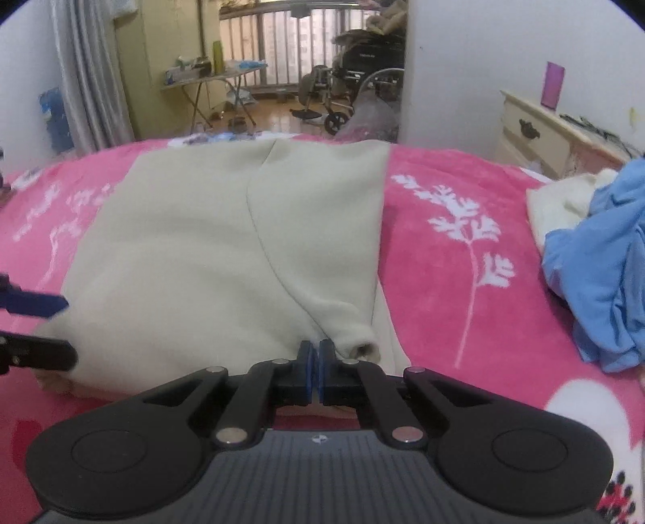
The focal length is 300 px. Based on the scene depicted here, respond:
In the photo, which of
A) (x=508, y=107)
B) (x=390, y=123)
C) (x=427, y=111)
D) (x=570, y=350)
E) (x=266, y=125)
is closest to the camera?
(x=570, y=350)

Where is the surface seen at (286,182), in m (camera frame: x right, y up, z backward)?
(-0.024, 0.064, -0.194)

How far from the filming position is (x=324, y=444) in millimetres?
52

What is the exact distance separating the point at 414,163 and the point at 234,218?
0.241m

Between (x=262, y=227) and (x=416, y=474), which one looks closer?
(x=416, y=474)

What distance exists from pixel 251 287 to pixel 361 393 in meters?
0.083

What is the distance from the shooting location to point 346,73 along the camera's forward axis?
4.419 feet

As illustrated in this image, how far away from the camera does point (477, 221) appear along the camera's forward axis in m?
0.243

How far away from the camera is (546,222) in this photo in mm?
222

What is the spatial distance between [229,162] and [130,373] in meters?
0.175

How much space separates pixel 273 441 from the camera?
0.053 m

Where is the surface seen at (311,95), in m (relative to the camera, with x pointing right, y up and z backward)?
(-0.071, 1.103, -1.584)

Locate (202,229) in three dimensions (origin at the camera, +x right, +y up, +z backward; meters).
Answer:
(-0.074, 0.030, -0.174)

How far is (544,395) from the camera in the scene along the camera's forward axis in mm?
128

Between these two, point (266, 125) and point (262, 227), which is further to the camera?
point (266, 125)

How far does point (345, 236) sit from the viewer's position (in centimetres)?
16.9

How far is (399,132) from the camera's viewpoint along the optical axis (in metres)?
1.232

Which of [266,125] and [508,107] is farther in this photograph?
[266,125]

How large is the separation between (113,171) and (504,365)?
50.5 cm

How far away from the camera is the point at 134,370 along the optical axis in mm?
115

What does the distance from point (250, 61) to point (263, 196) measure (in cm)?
194.0

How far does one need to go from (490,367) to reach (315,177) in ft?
0.527

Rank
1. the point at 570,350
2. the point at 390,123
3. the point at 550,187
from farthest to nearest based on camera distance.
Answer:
the point at 390,123, the point at 550,187, the point at 570,350
